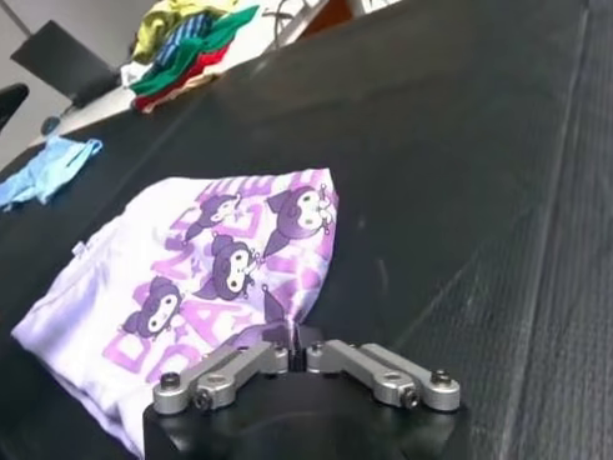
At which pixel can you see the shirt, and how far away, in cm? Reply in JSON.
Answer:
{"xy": [206, 270], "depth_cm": 26.5}

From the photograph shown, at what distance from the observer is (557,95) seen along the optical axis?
0.265m

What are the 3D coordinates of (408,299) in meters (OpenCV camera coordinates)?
(0.052, 0.035, 0.214)

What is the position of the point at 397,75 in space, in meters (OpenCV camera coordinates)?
(0.082, -0.140, 0.384)

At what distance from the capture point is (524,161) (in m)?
0.240

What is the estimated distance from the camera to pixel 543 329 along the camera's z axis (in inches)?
6.74

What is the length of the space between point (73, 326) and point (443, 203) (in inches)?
10.69

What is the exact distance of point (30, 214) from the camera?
776 mm

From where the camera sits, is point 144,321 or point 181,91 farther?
point 181,91

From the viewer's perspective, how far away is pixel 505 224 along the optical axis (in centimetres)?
21.7

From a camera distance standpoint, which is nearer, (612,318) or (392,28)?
(612,318)

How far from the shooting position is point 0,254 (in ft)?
2.245

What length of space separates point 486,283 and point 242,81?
518mm

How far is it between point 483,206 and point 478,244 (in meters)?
0.026

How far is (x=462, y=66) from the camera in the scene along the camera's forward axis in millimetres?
339

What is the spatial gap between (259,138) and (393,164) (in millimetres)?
194

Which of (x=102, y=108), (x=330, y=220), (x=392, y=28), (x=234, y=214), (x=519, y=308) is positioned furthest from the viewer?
(x=102, y=108)

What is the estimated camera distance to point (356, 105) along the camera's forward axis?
38.5 cm
